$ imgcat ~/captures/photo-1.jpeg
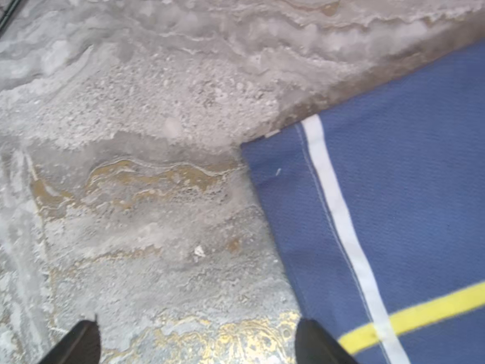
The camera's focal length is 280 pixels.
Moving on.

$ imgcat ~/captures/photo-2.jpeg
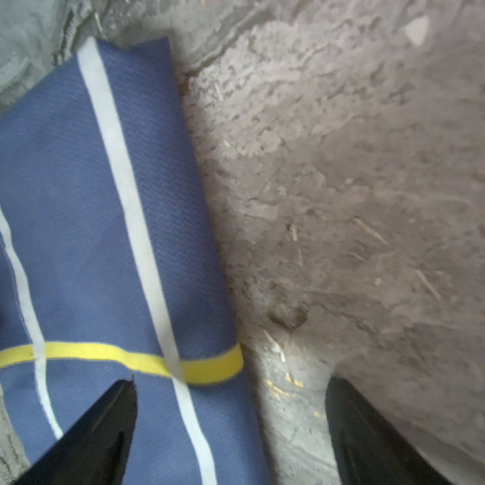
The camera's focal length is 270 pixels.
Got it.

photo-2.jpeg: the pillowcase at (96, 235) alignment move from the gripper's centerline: 56 mm to the left, 42 mm up
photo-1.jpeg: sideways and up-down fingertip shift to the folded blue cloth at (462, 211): 127 mm to the right, 13 mm up
